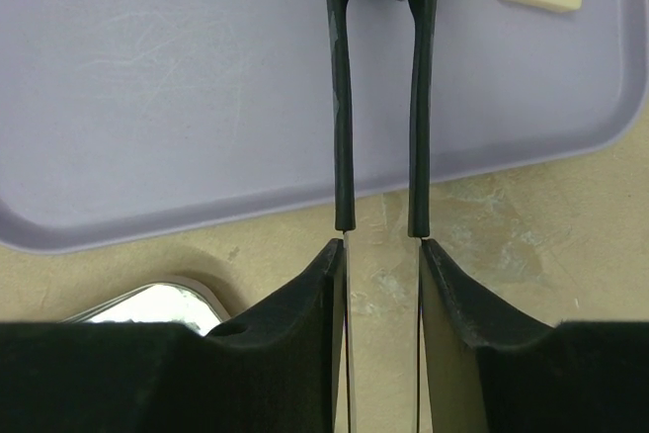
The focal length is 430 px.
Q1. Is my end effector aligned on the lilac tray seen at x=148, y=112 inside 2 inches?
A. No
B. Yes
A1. A.

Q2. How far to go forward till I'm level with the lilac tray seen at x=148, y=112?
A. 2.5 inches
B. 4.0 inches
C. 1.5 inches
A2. A.

